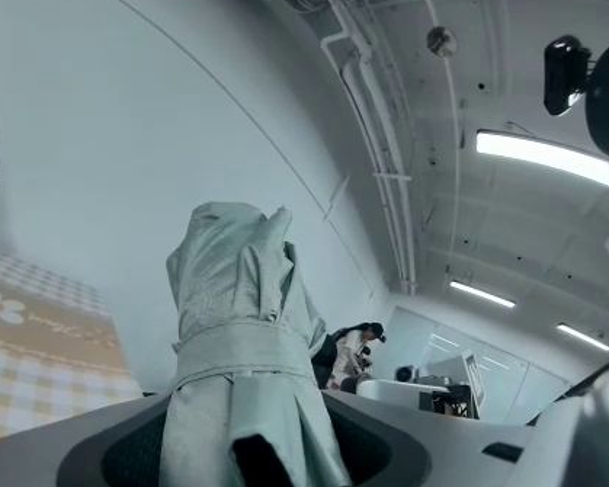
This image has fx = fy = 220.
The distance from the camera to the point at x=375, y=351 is 433 centimetres.
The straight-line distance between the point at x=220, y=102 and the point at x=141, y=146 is 57 centimetres.
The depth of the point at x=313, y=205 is 211 centimetres.
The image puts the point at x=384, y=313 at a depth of 468 centimetres.
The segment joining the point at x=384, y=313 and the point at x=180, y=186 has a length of 471 centimetres.
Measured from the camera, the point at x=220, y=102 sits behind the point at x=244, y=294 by 111 centimetres.
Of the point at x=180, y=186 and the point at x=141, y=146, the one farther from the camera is the point at x=180, y=186.
